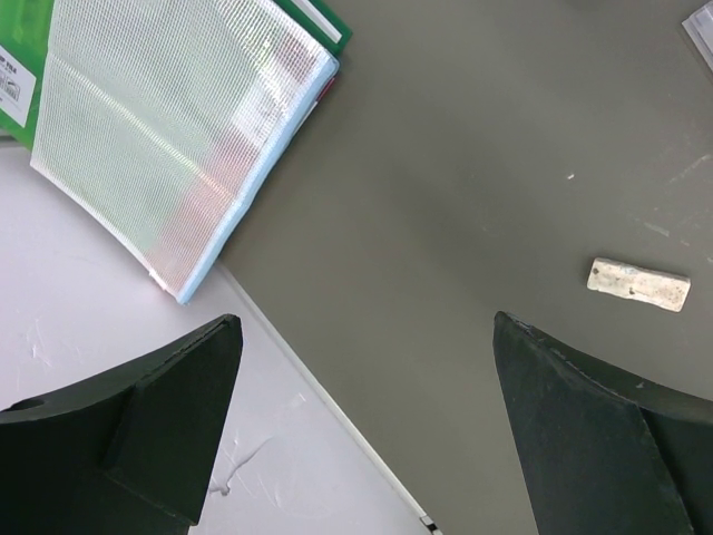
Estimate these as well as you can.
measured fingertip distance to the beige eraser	21.0 centimetres
